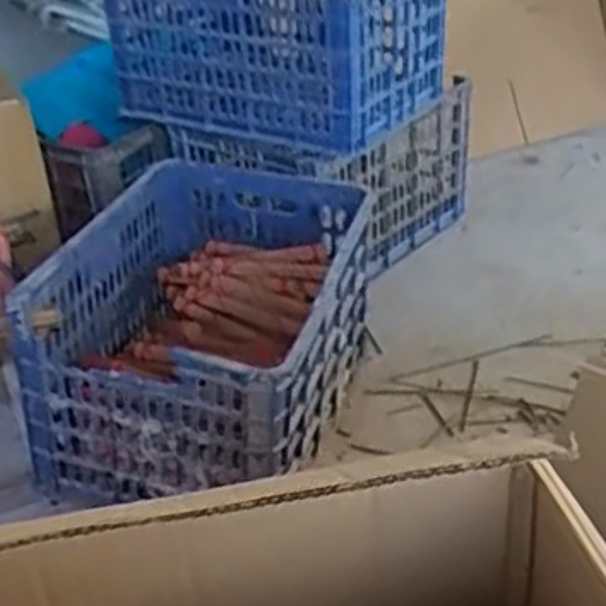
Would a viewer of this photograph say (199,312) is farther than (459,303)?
No

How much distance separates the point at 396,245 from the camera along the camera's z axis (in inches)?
64.10

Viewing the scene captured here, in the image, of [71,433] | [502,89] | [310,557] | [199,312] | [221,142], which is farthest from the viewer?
[502,89]

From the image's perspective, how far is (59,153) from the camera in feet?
5.083

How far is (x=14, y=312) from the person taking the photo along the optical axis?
3.620 ft

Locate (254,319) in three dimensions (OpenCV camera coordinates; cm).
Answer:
(-6.7, 2.3, 133.3)

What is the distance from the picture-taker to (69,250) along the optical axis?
3.864ft

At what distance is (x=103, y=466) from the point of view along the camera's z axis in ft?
3.751

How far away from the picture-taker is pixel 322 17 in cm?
134.7

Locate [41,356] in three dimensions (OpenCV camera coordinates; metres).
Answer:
(-0.301, 0.063, 1.132)

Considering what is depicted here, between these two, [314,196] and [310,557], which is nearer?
[310,557]

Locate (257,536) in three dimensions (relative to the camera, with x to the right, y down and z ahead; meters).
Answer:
(-0.032, 0.166, 0.679)

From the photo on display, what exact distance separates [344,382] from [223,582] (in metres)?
0.645

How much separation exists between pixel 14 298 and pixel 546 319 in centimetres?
86.4

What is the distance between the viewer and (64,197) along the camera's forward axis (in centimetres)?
158.0

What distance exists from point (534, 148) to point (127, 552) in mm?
1585

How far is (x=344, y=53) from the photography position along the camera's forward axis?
1326mm

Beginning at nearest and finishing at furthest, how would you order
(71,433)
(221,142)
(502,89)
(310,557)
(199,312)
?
1. (310,557)
2. (71,433)
3. (199,312)
4. (221,142)
5. (502,89)

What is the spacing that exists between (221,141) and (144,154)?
18.3 cm

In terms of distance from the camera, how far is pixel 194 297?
133.5cm

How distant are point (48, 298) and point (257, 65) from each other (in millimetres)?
533

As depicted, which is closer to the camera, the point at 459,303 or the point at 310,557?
the point at 310,557

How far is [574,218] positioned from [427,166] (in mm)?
345
